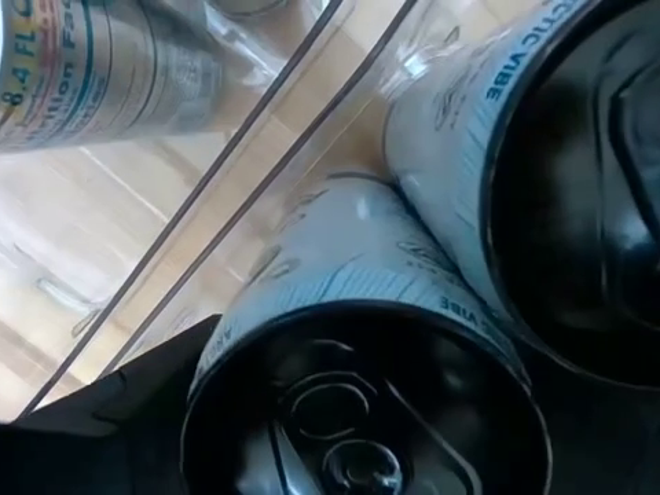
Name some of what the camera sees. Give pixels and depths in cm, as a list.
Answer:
- black-topped white cans (393,343): 7.4 cm

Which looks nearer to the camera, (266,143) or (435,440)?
(435,440)

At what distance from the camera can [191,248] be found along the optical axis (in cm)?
22.4

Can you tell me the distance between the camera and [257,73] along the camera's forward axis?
0.199 metres

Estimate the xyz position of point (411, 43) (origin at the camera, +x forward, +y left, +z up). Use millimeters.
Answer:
(193, -35, 88)

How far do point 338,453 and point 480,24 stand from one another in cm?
18.3

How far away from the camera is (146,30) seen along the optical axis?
12.5 cm

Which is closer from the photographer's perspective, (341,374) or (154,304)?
(341,374)

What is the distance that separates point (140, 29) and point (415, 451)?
12.5cm

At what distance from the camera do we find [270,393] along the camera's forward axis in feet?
0.252

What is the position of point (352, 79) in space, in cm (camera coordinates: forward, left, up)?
(19.8, -1.0, 7.5)

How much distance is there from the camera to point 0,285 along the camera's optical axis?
9.25 inches

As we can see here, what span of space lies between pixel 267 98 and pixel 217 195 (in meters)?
0.052

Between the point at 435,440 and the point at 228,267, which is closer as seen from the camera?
the point at 435,440

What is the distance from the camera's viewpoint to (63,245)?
0.744 feet

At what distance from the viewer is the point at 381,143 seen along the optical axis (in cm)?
20.5

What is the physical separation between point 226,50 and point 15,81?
0.130 metres

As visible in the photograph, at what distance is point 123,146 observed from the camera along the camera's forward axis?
0.210 meters
